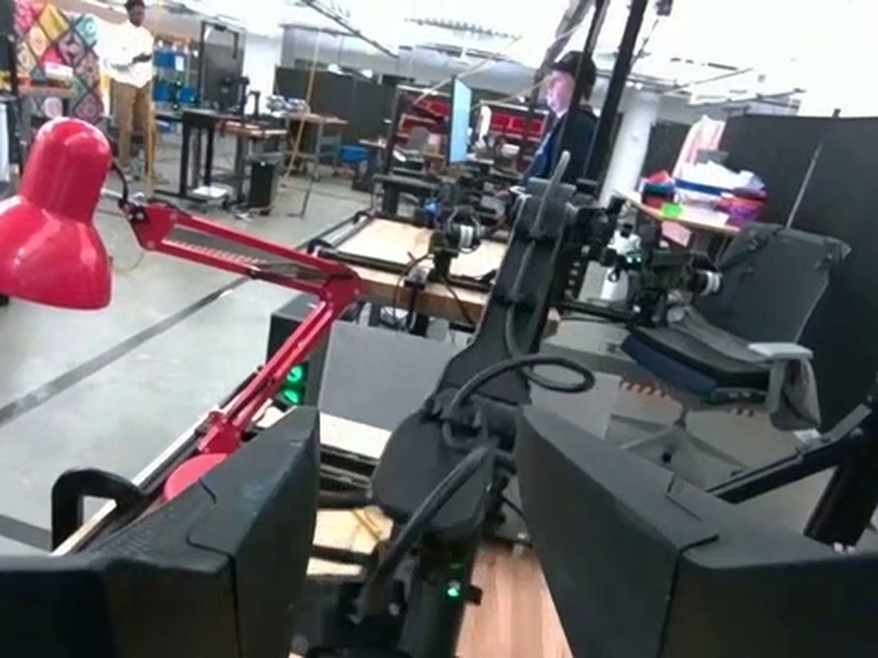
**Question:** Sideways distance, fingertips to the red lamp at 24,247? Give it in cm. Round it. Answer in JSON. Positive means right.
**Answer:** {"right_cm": -27}

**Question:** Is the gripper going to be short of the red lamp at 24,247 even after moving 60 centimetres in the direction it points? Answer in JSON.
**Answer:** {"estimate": false}

